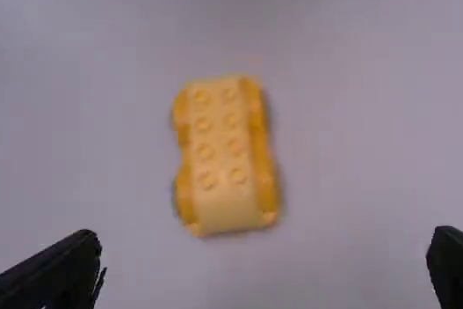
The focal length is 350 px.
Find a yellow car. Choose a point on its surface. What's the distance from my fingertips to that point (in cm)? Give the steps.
Where the fingertips would meet: pixel (266, 247), depth: about 9.5 cm
Yellow car: pixel (223, 156), depth: about 18.2 cm
Forward = object depth - fingertip depth = 18.2 - 9.5 = 8.7 cm
Right of the fingertips: about -2.2 cm
Down from the fingertips: about -1.6 cm
Distance = sqrt(forward^2 + right^2 + down^2) = sqrt(8.7^2 + (-2.2)^2 + (-1.6)^2) = 9.1 cm
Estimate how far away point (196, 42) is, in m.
0.26
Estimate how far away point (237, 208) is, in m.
0.17
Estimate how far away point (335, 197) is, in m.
0.20
